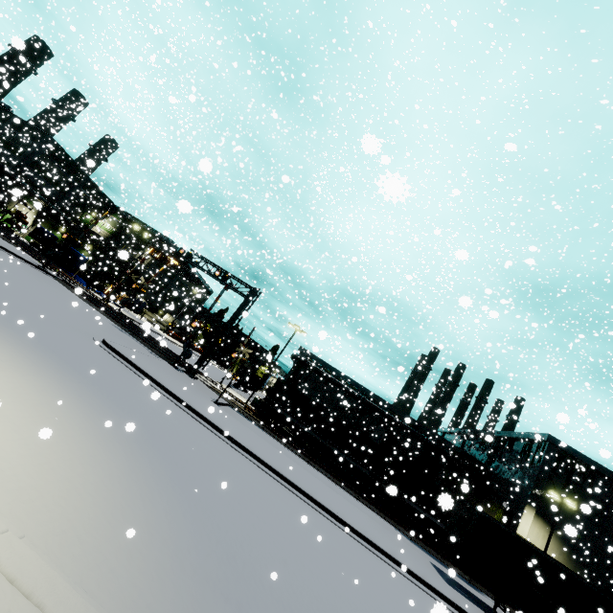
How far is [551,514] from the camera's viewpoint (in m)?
31.9

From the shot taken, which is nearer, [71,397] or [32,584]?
[32,584]

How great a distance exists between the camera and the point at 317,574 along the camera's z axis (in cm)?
747

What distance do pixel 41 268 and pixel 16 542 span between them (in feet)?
105

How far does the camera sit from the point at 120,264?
5778 centimetres

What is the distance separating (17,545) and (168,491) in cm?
382

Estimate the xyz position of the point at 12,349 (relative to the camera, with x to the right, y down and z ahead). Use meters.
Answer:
(-7.83, 1.14, 8.18)

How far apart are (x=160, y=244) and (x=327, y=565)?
61.3m

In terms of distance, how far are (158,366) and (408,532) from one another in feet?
67.7

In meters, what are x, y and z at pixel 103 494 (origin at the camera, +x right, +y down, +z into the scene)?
(-3.38, 3.14, 5.11)

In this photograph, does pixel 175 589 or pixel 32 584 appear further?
pixel 175 589

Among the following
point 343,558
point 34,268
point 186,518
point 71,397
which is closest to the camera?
point 186,518

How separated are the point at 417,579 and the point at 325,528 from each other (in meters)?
4.89

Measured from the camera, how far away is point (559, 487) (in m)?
32.8

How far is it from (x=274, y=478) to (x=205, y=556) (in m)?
8.27

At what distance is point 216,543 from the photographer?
19.5ft

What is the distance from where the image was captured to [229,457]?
1177 cm

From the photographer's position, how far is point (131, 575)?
4012 millimetres

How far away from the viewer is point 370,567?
10.5 m

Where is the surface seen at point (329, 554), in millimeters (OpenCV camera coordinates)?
(675, 7422, 9188)

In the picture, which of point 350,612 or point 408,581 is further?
point 408,581

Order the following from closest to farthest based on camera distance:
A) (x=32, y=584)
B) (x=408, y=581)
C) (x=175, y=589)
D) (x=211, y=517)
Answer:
1. (x=32, y=584)
2. (x=175, y=589)
3. (x=211, y=517)
4. (x=408, y=581)

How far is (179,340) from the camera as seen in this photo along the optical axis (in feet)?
205
